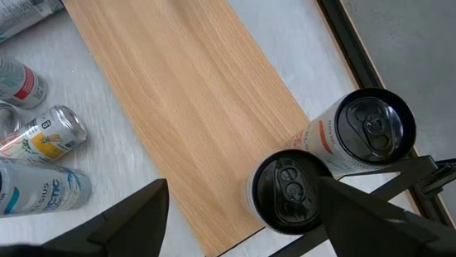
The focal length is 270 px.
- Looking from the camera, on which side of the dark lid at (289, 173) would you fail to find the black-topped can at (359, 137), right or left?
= left
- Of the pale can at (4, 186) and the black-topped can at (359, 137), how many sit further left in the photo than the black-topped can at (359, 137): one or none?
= one
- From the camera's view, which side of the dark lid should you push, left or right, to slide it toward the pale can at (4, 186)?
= right
